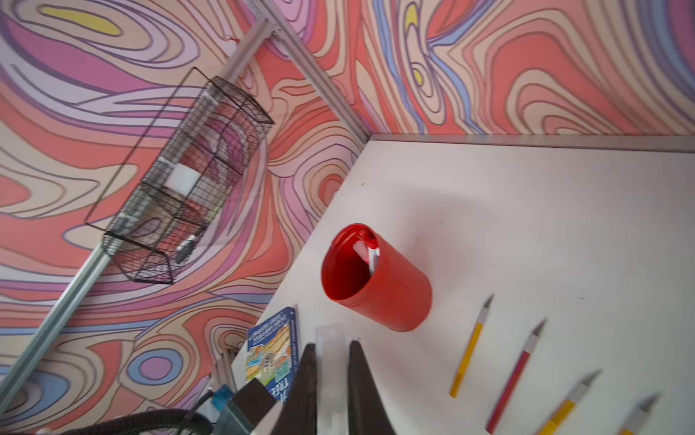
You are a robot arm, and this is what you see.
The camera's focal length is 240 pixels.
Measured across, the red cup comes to 92 mm.
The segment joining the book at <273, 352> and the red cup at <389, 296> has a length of 344 mm.
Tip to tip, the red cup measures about 175 mm.
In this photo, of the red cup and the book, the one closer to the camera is the red cup.
